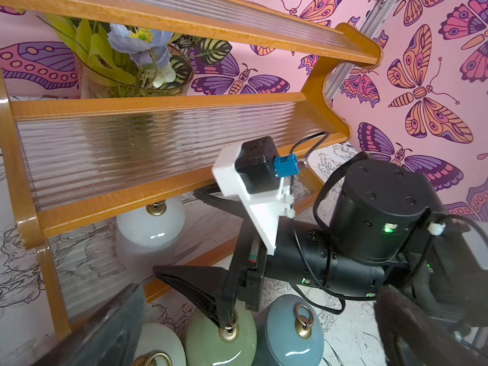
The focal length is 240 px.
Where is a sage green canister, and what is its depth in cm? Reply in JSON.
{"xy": [219, 345], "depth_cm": 22.7}
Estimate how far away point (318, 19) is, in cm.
69.1
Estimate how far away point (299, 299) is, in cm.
29.5
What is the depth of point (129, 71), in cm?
31.7
